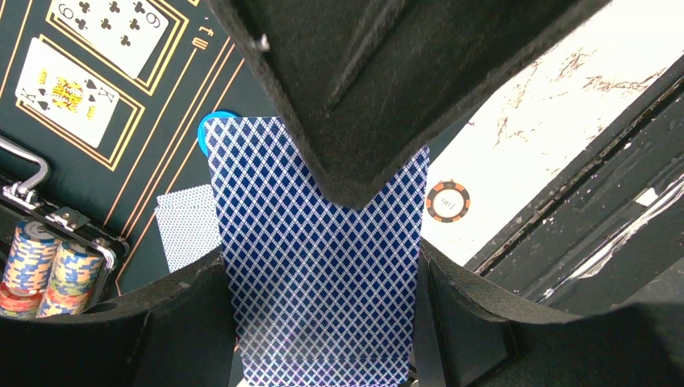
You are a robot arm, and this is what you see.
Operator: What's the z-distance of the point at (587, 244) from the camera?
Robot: Close to 33.4 centimeters.
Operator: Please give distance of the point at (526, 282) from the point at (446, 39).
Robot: It's about 35.7 centimeters.
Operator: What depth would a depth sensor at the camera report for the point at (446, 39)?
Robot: Maybe 6.1 centimeters.
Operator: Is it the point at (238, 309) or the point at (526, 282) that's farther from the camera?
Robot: The point at (526, 282), it's more distant.
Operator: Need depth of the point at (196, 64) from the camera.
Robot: It's about 30.8 centimeters away.
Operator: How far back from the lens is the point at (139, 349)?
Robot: Depth: 6.3 centimeters.
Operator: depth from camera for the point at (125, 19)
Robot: That's 30.1 centimeters.
